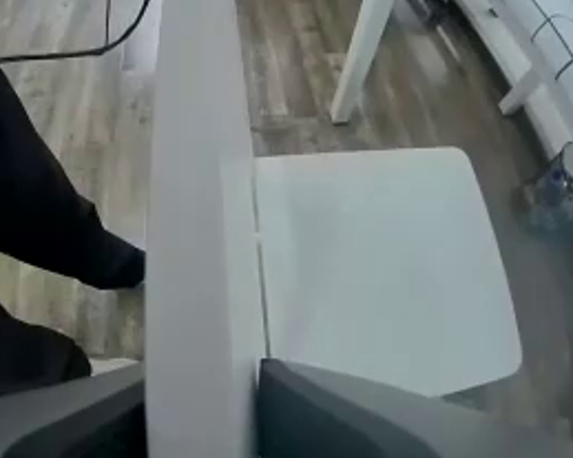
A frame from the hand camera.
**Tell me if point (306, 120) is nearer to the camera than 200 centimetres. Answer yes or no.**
Yes.

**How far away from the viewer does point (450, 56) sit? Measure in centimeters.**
127.1 centimetres.

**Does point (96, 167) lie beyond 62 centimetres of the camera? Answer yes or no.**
Yes.

